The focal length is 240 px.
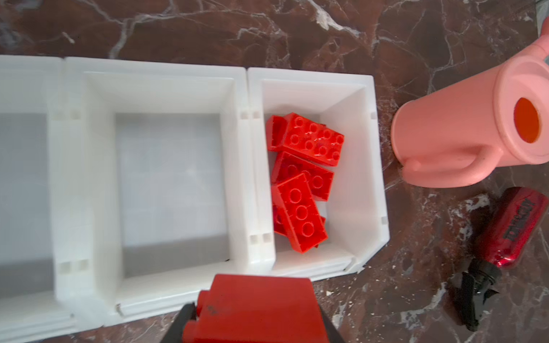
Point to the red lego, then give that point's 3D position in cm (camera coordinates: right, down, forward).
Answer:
(256, 339), at (-0.5, 4.4, 6.6)

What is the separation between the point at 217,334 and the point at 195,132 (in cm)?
20.5

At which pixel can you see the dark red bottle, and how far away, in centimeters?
(511,226), 34.9 centimeters

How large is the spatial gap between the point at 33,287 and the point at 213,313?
0.22 meters

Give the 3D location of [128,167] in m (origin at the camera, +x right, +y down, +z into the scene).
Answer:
(-0.139, -0.003, 0.217)

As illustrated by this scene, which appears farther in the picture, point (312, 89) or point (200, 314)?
point (312, 89)

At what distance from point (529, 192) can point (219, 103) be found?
0.43 meters

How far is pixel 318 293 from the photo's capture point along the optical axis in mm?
281

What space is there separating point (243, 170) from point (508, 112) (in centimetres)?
23.9

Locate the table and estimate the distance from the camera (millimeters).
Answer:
(244, 10), 278 millimeters

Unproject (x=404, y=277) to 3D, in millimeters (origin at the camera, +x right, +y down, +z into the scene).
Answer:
(167, 130, 329)

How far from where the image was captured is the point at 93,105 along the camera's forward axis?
160 millimetres

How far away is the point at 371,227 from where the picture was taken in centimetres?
23.1

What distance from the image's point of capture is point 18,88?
0.15 meters

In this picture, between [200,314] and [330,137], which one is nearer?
[200,314]

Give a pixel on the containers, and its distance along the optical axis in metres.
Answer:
(155, 73), 0.163 metres

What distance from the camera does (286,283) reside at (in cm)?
8.9

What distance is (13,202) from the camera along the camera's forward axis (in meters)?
0.18

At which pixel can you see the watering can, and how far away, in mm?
(462, 133), 260 mm

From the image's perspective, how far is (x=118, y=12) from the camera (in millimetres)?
229

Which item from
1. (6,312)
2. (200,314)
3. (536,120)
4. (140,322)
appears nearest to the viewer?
(200,314)

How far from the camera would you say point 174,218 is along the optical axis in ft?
0.75
